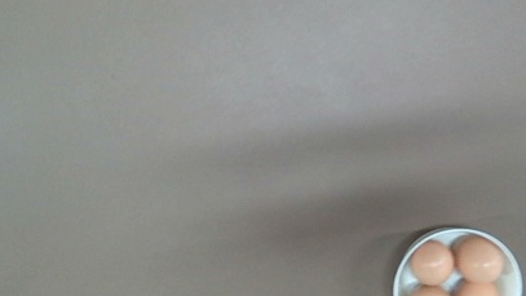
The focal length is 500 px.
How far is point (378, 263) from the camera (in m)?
0.516
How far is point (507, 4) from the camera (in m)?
0.490
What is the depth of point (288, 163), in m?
0.506
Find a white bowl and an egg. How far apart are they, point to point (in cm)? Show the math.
White bowl: pixel (509, 282), depth ≈ 47.9 cm
Egg: pixel (432, 259), depth ≈ 46.1 cm
Difference across the image ≈ 8.3 cm
Depth difference = 47.9 − 46.1 = 1.8 cm
Total distance = √(difference across the image² + depth difference²) = √(8.3² + 1.8²) = 8.5 cm
